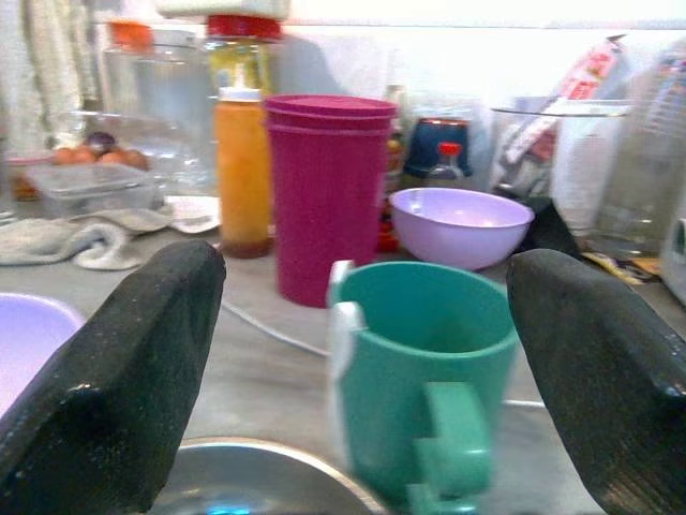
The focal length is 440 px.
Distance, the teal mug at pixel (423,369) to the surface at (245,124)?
Close to 0.32 m.
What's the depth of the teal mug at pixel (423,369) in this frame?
0.15 m or so.
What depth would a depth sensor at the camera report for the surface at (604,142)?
It's 0.46 m away.
